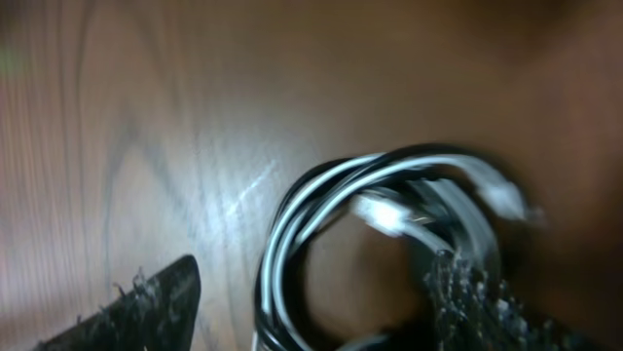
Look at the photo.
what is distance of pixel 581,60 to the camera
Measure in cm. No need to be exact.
Roughly 14 cm.
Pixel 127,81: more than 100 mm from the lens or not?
Yes.
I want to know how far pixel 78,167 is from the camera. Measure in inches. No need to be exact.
Close to 8 in.
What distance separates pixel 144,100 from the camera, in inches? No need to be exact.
The camera is 8 in from pixel 144,100.
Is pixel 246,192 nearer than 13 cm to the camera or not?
No.
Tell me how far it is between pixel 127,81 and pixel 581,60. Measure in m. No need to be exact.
0.25 m
